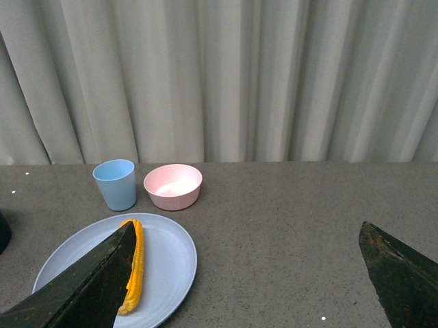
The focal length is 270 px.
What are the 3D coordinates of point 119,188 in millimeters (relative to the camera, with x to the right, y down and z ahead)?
(-186, 41, 507)

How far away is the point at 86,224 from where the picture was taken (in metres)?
0.508

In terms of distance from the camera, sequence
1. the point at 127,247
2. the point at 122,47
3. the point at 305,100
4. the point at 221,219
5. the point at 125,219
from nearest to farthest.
the point at 127,247, the point at 125,219, the point at 221,219, the point at 122,47, the point at 305,100

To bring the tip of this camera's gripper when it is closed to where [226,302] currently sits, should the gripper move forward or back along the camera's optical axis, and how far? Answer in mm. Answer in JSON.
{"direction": "forward", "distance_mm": 265}

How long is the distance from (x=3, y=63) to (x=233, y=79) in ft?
1.591

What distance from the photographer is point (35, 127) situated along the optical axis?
639mm

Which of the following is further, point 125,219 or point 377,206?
point 377,206

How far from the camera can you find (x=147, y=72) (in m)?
0.592

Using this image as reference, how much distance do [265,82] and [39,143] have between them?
577 millimetres

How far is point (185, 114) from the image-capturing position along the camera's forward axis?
63.9cm

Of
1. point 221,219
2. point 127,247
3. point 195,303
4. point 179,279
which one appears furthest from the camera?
point 221,219

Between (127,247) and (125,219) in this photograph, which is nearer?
(127,247)

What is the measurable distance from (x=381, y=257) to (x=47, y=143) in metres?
0.751

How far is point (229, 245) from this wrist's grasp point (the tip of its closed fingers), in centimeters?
37.2

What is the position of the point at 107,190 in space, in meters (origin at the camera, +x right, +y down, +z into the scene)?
(-0.208, 0.043, 0.504)

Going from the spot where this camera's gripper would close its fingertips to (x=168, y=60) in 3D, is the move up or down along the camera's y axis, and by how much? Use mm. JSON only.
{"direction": "up", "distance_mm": 245}

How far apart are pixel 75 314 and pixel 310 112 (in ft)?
2.207

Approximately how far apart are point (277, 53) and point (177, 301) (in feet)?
1.704

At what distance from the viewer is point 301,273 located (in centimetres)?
40.7

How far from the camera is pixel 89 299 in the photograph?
2.76 inches

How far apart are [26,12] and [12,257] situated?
1.472ft

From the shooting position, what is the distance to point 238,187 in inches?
24.16

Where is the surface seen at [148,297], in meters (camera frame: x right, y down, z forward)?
(-0.096, 0.178, 0.368)

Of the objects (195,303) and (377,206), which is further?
(377,206)

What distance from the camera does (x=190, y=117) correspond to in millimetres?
650

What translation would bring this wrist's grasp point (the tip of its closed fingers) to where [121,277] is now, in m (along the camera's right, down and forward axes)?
(-0.039, 0.013, -0.013)

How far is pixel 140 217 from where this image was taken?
485 millimetres
